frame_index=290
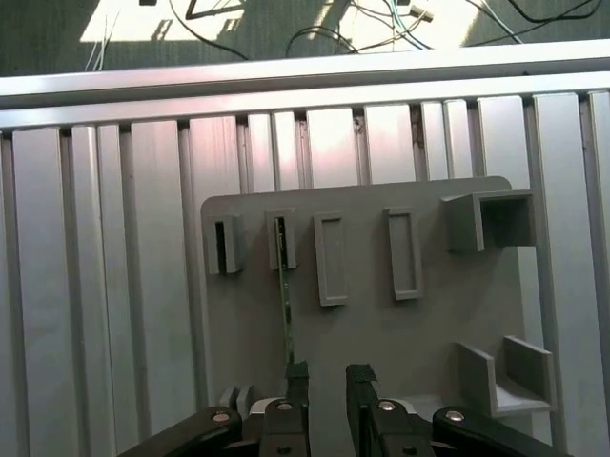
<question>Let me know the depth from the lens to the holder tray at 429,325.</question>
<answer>About 24.5 cm.</answer>
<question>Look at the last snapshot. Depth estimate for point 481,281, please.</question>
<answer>About 24.7 cm.</answer>
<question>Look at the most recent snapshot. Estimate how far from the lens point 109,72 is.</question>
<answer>About 25.4 cm.</answer>
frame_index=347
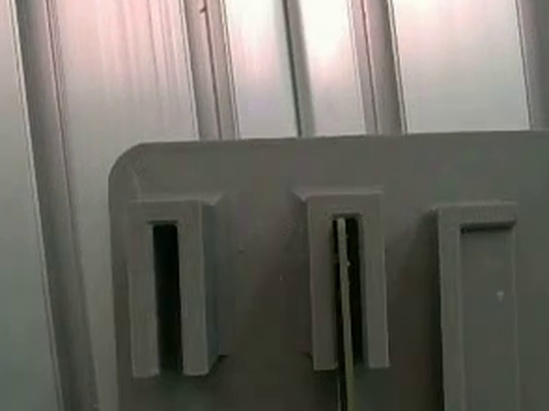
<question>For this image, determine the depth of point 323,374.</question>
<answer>About 16.6 cm.</answer>
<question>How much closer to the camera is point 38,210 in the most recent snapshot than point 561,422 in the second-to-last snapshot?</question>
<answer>7.3 cm.</answer>
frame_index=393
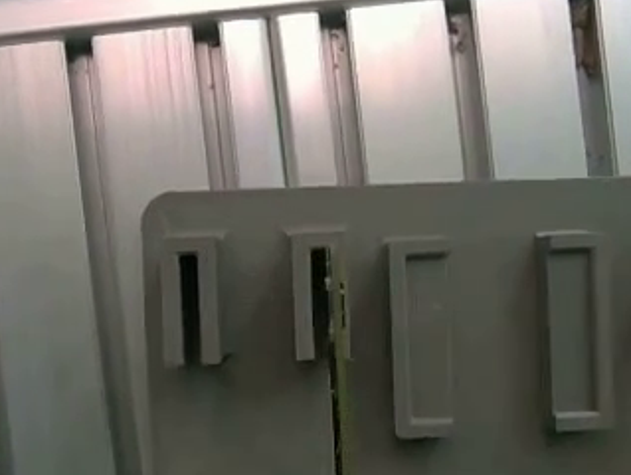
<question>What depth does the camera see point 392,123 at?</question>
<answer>About 24.7 cm.</answer>
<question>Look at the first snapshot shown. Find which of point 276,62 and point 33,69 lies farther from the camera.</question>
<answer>Point 33,69.</answer>
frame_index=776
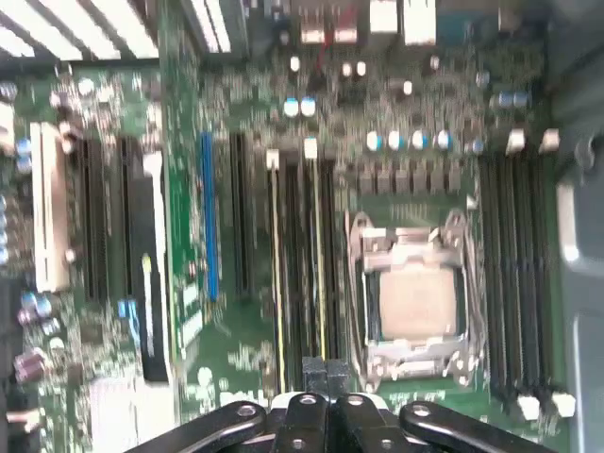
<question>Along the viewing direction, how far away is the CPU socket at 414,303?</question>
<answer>About 21.0 cm.</answer>
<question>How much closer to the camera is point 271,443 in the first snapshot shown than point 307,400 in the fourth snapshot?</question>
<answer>2.1 cm.</answer>
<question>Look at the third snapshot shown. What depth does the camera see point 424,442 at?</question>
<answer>About 23.6 cm.</answer>
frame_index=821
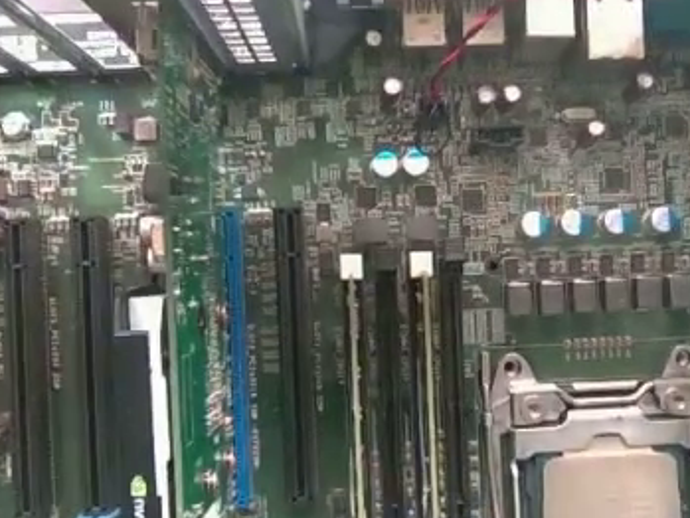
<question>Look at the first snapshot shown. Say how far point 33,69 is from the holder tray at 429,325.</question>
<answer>About 132.7 cm.</answer>
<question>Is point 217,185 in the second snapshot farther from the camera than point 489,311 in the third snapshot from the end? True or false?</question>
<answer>False.</answer>
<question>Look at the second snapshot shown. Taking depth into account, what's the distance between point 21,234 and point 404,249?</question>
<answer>About 9.0 cm.</answer>
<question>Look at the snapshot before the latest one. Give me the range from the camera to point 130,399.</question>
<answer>About 19.8 cm.</answer>
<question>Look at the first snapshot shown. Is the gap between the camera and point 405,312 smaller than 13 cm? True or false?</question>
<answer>False.</answer>
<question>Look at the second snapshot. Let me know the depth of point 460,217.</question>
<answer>About 15.7 cm.</answer>
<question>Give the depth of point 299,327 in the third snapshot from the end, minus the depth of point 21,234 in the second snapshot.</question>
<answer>4.4 cm.</answer>
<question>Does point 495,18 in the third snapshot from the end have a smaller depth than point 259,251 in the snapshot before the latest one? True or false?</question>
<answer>False.</answer>
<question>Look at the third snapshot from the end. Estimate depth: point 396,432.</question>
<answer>About 22.5 cm.</answer>
